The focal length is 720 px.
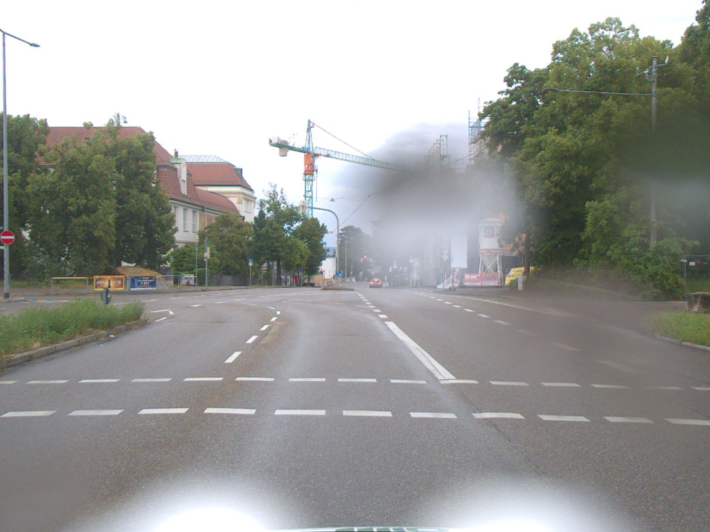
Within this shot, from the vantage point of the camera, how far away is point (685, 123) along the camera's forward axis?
3799 cm

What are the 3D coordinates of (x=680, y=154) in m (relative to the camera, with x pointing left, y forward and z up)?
(-17.18, 37.78, 5.61)

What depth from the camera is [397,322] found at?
2043 cm

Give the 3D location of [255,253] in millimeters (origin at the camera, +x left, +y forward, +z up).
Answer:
(10783, 77504, 1277)

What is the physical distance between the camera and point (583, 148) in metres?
38.1

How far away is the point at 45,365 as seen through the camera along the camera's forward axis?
1154cm

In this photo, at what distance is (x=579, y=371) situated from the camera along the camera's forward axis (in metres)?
11.1

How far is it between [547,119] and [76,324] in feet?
110

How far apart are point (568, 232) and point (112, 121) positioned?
3711cm

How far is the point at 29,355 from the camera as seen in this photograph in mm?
11834

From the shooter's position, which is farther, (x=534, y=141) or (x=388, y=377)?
(x=534, y=141)

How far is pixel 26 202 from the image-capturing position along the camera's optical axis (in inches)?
2200

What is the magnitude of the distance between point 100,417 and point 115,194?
49803 millimetres

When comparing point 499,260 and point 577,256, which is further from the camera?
point 499,260

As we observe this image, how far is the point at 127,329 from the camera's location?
17.5 m

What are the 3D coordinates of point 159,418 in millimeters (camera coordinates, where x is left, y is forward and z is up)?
(1943, 7137, -1444)

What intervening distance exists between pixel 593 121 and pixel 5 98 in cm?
2833

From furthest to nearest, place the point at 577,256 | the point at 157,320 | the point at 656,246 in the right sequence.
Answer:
the point at 577,256 → the point at 656,246 → the point at 157,320

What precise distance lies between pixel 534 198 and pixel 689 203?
10104 millimetres

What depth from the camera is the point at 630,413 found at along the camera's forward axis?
7785mm

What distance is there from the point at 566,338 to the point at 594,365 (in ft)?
14.4

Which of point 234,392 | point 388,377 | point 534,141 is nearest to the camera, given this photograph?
point 234,392
